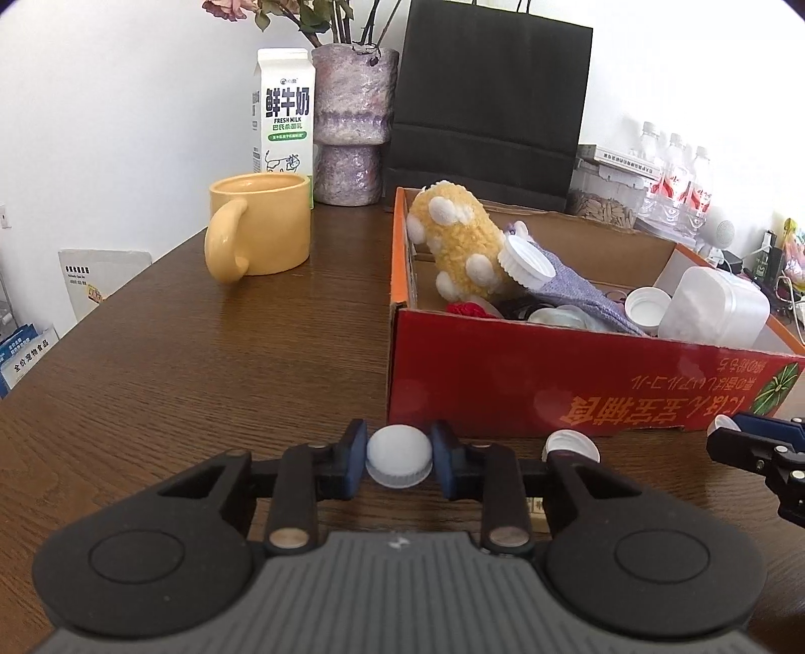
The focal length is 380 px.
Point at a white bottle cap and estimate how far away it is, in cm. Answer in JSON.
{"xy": [399, 455], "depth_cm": 13.1}
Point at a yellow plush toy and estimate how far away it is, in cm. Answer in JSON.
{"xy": [461, 241], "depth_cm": 25.8}
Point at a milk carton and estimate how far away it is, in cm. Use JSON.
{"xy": [284, 116], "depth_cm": 40.3}
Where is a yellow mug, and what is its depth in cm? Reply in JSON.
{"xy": [259, 232], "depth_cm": 28.9}
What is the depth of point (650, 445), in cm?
18.2
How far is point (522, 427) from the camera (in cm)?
17.7
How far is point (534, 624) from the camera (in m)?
0.038
